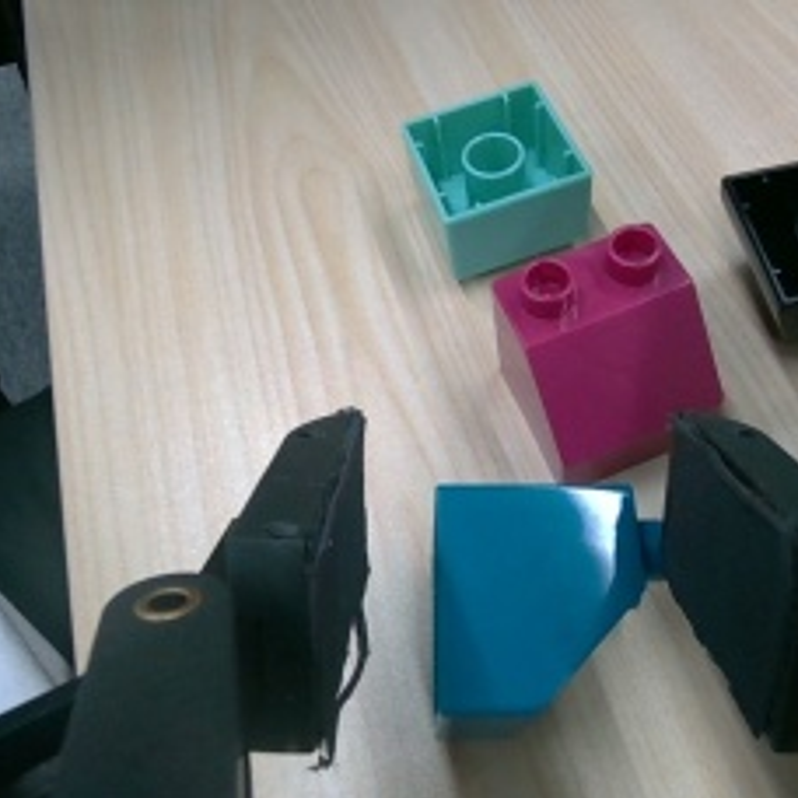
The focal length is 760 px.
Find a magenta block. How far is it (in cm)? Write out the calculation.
Pixel: (607, 351)
Edges: (569, 250), (648, 456)
Size in the image = √((648 − 569)² + (456 − 250)²) = 221 px
True size ≈ 4.0 cm
Distance from the camera = focal length × true size ÷ size in the image = 760 × 4.0 ÷ 221 = 13.8 cm
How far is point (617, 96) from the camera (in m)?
0.194
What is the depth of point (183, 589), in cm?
7.0
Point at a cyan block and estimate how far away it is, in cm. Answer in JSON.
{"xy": [523, 593], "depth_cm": 9.2}
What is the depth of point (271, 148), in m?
0.200
